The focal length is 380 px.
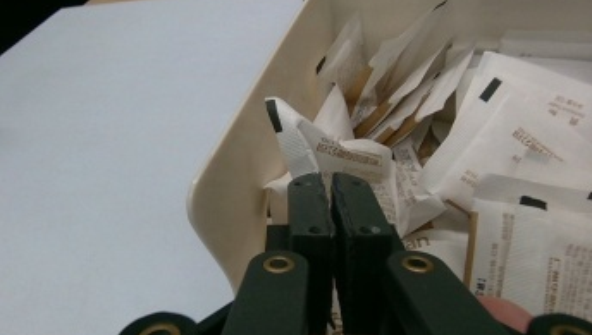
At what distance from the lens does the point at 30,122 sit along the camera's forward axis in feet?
1.240

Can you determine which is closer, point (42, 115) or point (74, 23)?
point (42, 115)

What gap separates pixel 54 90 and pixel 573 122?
46.6cm

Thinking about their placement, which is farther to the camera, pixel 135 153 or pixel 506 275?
pixel 135 153

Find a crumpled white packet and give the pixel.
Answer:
(336,153)

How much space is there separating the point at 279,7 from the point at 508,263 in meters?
0.379

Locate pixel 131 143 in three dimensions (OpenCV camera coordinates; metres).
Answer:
(-0.138, -0.020, 0.314)

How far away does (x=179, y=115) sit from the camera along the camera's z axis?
1.066 ft

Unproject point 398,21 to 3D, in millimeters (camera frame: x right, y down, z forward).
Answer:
(47, -66, 172)

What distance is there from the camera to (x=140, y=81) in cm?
38.0

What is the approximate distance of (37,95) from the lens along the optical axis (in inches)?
16.32

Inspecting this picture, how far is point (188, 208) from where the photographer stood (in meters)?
0.101

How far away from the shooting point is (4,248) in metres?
0.265

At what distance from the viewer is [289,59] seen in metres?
0.139

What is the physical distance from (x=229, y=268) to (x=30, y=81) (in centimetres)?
46.1

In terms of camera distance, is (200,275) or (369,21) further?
(200,275)

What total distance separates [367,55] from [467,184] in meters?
0.086

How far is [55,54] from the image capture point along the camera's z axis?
1.579ft
